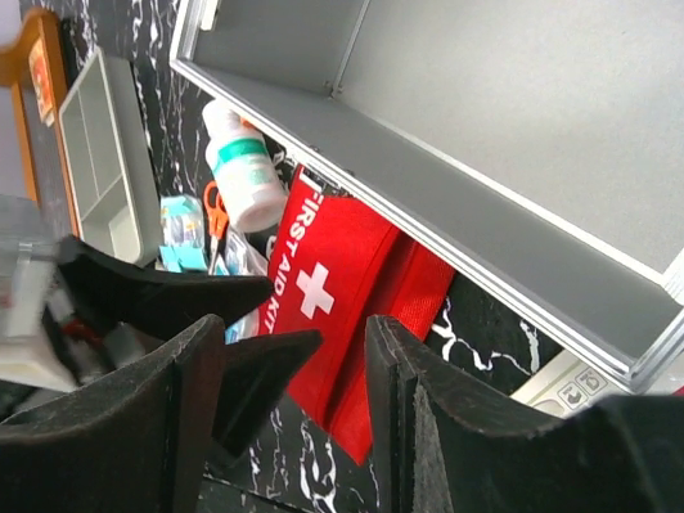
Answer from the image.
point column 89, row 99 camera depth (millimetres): 572
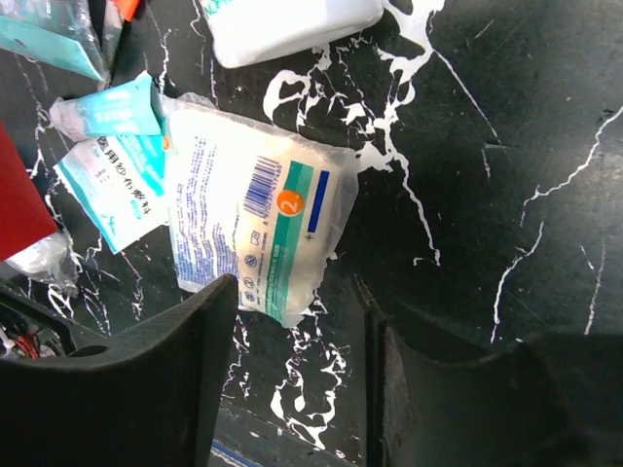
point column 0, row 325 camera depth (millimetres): 348
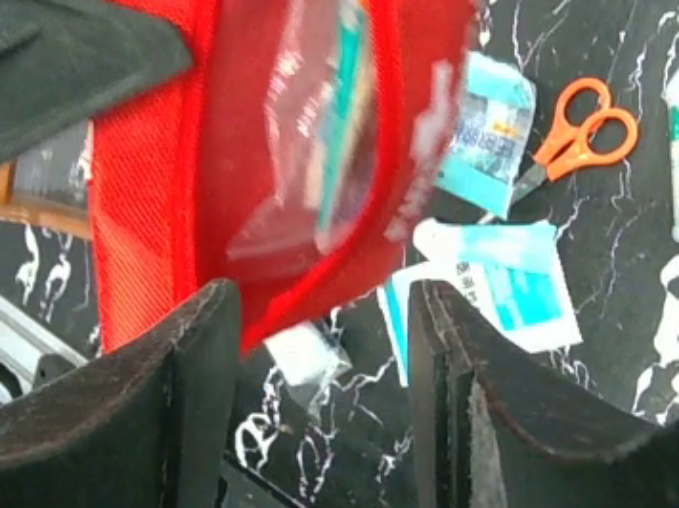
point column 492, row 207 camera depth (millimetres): 362
